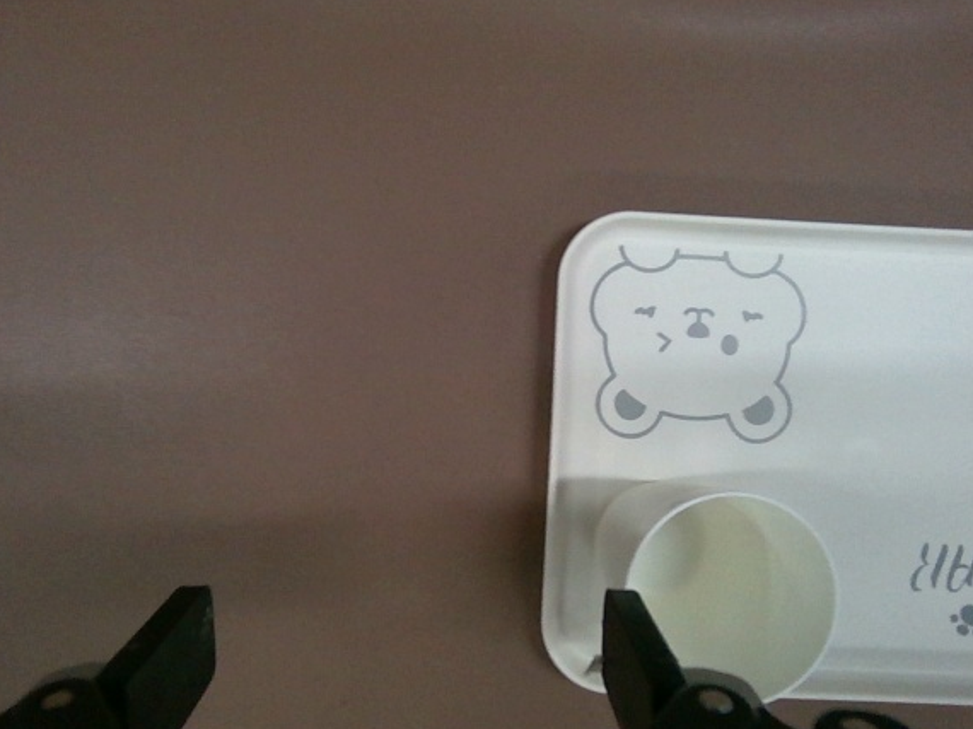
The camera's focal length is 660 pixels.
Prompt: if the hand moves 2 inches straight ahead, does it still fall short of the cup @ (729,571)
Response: Yes

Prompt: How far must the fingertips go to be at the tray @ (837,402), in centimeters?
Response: From the end effector fingertips to the tray @ (837,402) it is 25.2 centimeters.

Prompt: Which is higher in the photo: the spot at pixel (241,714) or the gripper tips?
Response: In the photo, the gripper tips appear higher than the spot at pixel (241,714).

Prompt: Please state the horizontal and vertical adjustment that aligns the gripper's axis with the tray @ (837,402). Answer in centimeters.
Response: To center the tray @ (837,402) on the tool axis, the gripper moves 19.6 centimeters to the right and 3.6 centimeters up.

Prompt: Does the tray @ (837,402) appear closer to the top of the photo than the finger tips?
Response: Yes.

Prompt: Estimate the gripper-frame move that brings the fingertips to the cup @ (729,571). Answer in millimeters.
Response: Measured from the fingertips in the gripper's own frame, the cup @ (729,571) lies 143 millimeters to the right, 44 millimeters down and 145 millimeters forward.

